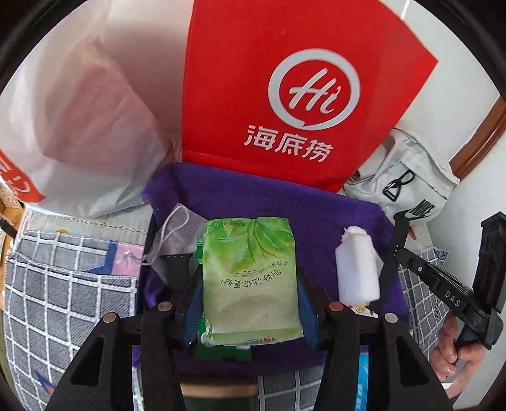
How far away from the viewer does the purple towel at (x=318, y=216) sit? 10.3 in
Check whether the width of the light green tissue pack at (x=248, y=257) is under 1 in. no
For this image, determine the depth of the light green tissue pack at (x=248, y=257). 4.1 in
